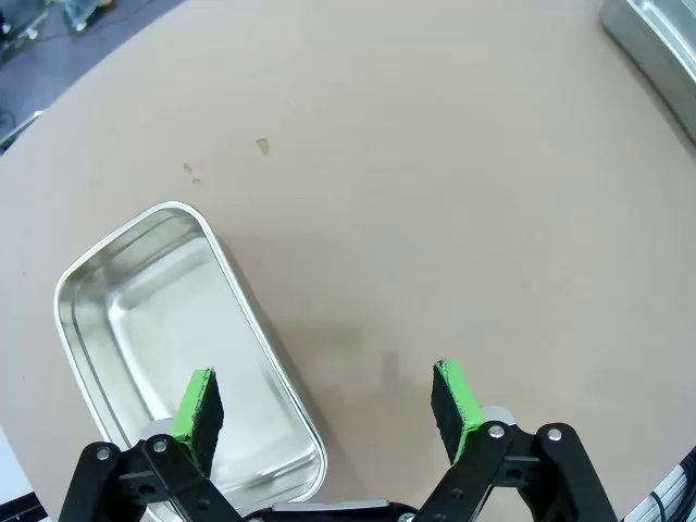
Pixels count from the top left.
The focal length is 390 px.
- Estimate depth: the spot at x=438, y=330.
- 24.5 cm
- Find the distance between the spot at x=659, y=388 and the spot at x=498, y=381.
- 14.6 cm
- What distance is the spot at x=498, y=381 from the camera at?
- 23.9 cm
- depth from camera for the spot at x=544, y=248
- 24.7 cm
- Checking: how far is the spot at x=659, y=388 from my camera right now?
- 22.9 cm
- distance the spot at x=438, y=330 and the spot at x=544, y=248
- 9.3 cm
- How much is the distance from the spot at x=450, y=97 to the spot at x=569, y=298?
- 16.6 cm
